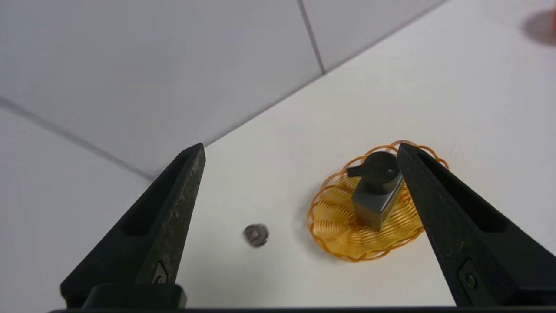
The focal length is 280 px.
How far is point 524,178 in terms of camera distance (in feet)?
1.105

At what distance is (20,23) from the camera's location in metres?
0.298

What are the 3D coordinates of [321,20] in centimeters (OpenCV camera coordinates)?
(6.9, -21.7, 43.7)

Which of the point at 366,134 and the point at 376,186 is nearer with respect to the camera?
the point at 376,186

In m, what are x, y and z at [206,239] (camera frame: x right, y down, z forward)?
(-0.118, 0.133, 0.462)

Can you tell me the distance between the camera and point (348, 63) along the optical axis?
514mm

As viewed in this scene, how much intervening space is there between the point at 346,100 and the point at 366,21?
13.7cm

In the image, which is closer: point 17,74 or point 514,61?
point 17,74

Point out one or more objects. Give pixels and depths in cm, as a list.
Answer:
- bottle [377,197]: 28.7 cm
- basket [337,225]: 36.0 cm

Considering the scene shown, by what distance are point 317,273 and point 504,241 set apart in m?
0.329

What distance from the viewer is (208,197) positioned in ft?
1.627

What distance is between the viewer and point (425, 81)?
44.1 cm

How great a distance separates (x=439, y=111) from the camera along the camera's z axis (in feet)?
1.353

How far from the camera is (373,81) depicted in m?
0.478

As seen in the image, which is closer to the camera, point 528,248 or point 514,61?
point 528,248

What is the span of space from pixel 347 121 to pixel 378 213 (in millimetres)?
213

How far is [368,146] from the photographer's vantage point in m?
0.430
